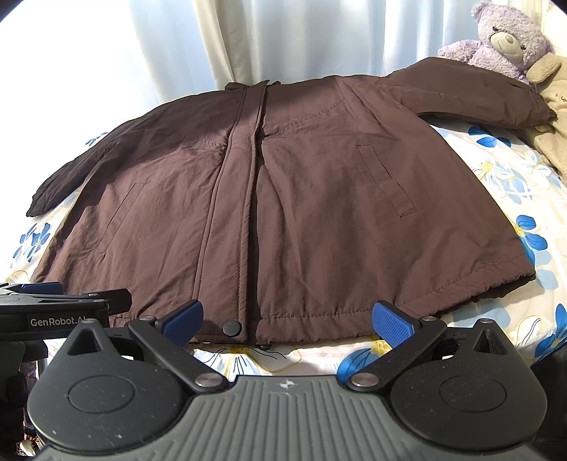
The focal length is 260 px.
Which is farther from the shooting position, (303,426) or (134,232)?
(134,232)

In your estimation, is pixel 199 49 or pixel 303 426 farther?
pixel 199 49

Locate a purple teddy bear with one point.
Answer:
(503, 39)

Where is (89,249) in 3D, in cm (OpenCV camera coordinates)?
(-24.5, -0.8, 24.7)

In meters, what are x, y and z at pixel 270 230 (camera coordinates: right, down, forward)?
(-0.018, -0.021, 0.223)

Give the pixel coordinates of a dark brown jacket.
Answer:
(301, 199)

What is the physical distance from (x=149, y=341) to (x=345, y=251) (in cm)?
15.2

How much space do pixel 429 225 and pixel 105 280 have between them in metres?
0.300

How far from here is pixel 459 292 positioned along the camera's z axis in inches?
5.97

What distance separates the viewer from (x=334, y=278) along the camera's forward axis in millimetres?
176

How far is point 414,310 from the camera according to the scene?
0.152 meters

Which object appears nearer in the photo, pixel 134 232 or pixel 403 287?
pixel 403 287

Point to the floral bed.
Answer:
(503, 177)

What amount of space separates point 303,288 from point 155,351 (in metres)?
0.118

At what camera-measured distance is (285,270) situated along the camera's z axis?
18.8 cm

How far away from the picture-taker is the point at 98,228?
27.9cm

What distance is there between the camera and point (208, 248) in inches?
8.57

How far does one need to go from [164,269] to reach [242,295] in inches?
3.31

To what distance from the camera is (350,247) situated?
19.4 cm

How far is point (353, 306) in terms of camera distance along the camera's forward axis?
161 millimetres
